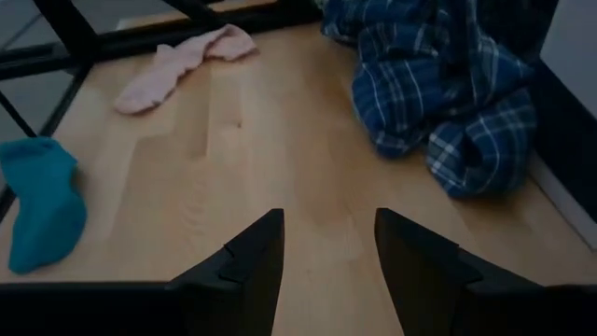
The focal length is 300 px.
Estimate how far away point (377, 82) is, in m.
0.300
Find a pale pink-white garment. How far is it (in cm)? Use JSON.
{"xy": [227, 43], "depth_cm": 47.0}
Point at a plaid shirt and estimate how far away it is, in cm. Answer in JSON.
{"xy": [440, 94], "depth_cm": 26.8}
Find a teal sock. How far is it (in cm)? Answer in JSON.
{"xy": [38, 163], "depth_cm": 31.1}
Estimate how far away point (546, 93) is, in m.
0.235
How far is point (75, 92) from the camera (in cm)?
45.1
